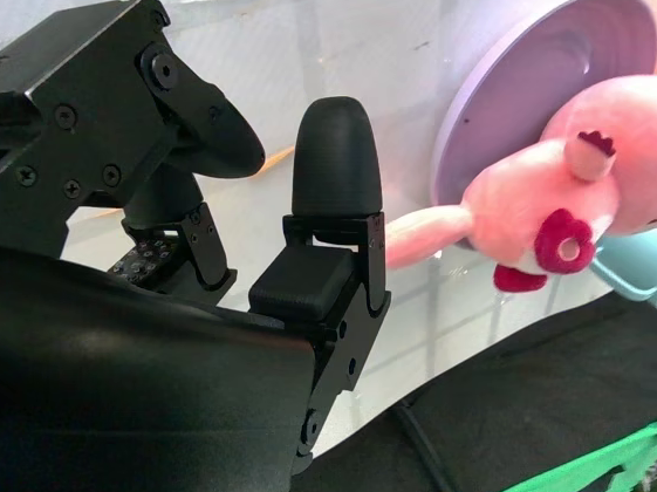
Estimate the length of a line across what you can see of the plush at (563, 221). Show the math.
Physical size ≈ 8.0 cm
Edges: (527, 148), (585, 266)
Apparent size = sqrt((585 - 527)^2 + (266 - 148)^2) = 131 px
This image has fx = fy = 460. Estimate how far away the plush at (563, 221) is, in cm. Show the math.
Depth = focal length * physical size / apparent size = 460 * 8.0 / 131 = 28.1 cm
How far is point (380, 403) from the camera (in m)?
0.501
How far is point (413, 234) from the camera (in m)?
0.279
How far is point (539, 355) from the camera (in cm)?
84.2
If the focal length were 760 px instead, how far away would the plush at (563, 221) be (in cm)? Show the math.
Depth = focal length * physical size / apparent size = 760 * 8.0 / 131 = 46.4 cm
